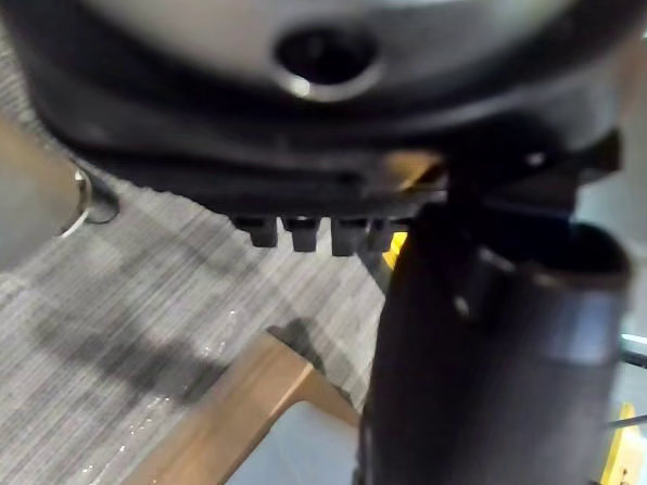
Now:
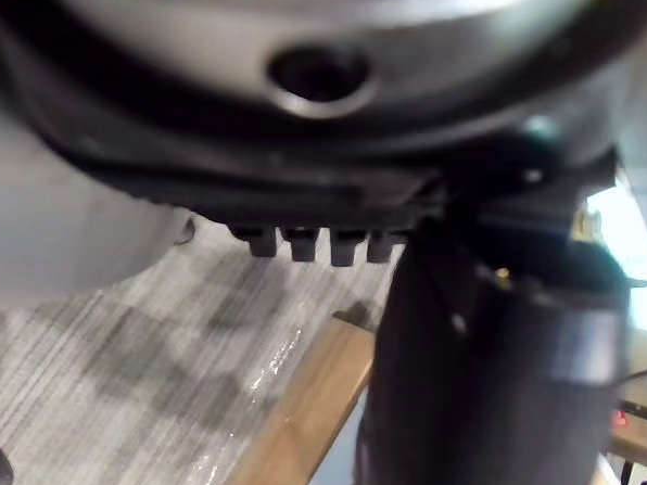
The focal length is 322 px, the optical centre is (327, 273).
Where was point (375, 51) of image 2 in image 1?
moved
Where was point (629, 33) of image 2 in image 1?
on the gripper
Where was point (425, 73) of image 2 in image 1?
moved
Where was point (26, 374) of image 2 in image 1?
out of view
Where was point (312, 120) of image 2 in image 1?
moved
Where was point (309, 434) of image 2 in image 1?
[209, 461]
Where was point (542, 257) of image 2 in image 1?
on the gripper
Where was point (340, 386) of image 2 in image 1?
[253, 411]
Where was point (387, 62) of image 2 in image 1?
moved
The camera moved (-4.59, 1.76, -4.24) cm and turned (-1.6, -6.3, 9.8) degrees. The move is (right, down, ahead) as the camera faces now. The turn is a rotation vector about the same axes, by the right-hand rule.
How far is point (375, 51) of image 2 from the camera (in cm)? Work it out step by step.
Same point in image 1: it moved, so can't triangulate
Depth by eye ≈ 4.2 cm
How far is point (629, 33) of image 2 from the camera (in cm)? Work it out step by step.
Same point in image 1: it moves with the camera, so can't triangulate
Depth by eye ≈ 3.9 cm
